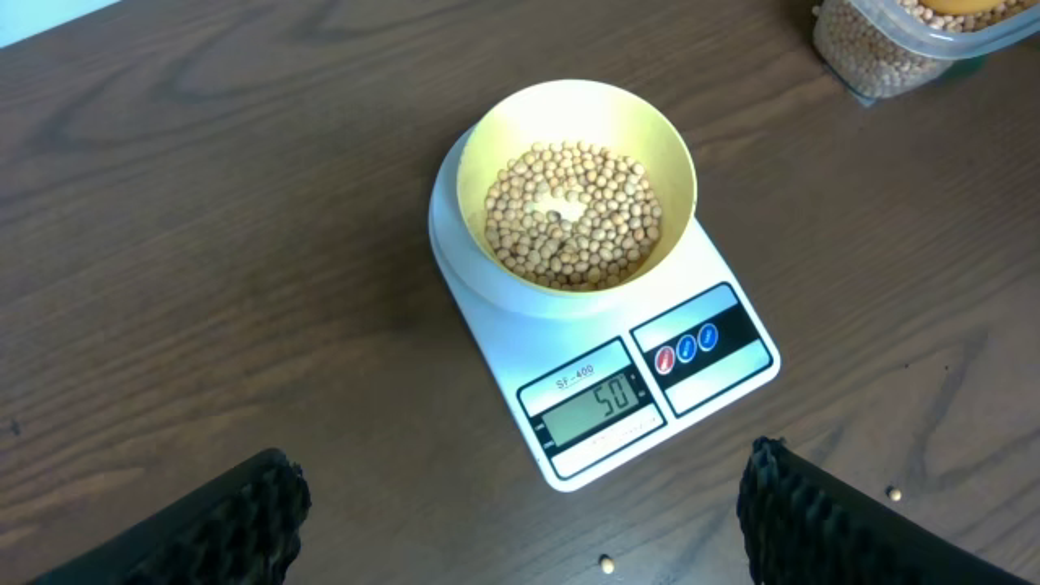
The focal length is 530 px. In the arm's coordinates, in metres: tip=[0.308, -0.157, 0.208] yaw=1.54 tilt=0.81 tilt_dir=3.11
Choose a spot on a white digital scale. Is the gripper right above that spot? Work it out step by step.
White digital scale: pixel (619, 368)
Where the gripper would land: (520, 485)
Error right in the picture: about 0.055 m
Error up in the picture: about 0.063 m
Picture right, in the arm's axes = (cos(yaw), sin(yaw)) = (cos(1.54), sin(1.54)) = (0.031, 1.000)
Picture up, in the arm's axes = (-sin(yaw), cos(yaw)) = (-1.000, 0.031)
Move = error right * picture right + error up * picture up = 0.055 * (0.031, 1.000) + 0.063 * (-1.000, 0.031) = (-0.061, 0.057) m
New position = tip + move = (0.308, -0.157) + (-0.061, 0.057) = (0.247, -0.100) m
Length of the move = sqrt((-0.061)^2 + 0.057^2) = 0.083 m
Lined up (within 0.02 m)? 0.083 >= 0.02, so no
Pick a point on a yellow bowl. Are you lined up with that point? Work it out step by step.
Yellow bowl: pixel (576, 111)
Where the gripper would land: (520, 485)
Error right in the picture: about 0.029 m
Error up in the picture: about 0.196 m
Picture right, in the arm's axes = (cos(yaw), sin(yaw)) = (cos(1.54), sin(1.54)) = (0.031, 1.000)
Picture up, in the arm's axes = (-sin(yaw), cos(yaw)) = (-1.000, 0.031)
Move = error right * picture right + error up * picture up = 0.029 * (0.031, 1.000) + 0.196 * (-1.000, 0.031) = (-0.195, 0.035) m
New position = tip + move = (0.308, -0.157) + (-0.195, 0.035) = (0.113, -0.122) m
Length of the move = sqrt((-0.195)^2 + 0.035^2) = 0.198 m
Lined up (within 0.02 m)? 0.198 >= 0.02, so no
